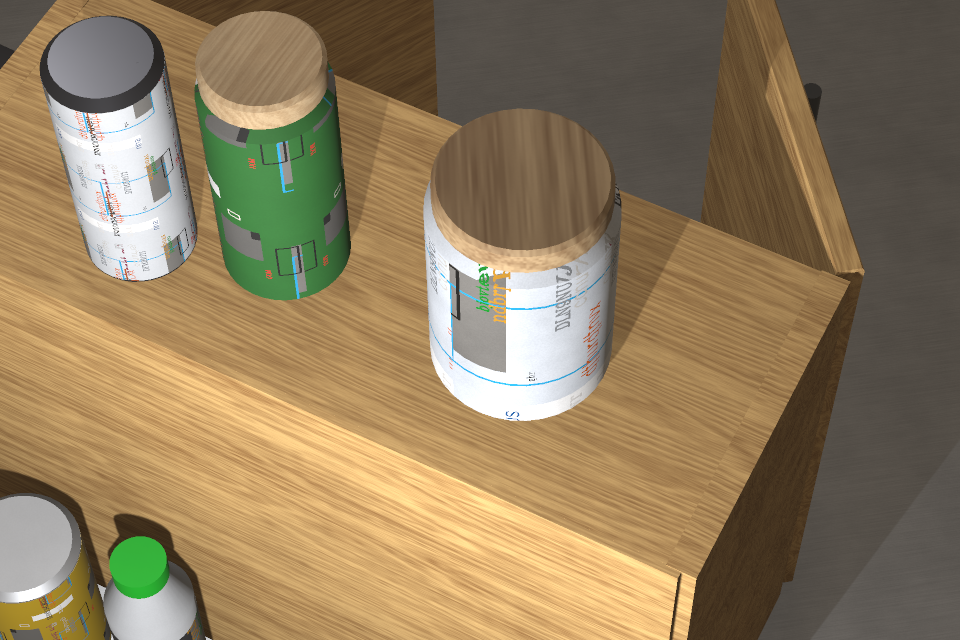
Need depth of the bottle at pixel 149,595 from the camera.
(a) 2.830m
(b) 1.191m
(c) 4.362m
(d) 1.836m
b
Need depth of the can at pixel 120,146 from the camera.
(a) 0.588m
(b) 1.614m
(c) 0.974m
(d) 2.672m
c
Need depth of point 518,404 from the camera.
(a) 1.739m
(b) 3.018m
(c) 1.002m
c
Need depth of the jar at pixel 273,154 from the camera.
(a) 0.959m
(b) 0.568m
a
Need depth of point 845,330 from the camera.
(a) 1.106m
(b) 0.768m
a
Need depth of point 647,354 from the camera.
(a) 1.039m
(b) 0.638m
a
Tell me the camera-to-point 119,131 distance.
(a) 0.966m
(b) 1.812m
a
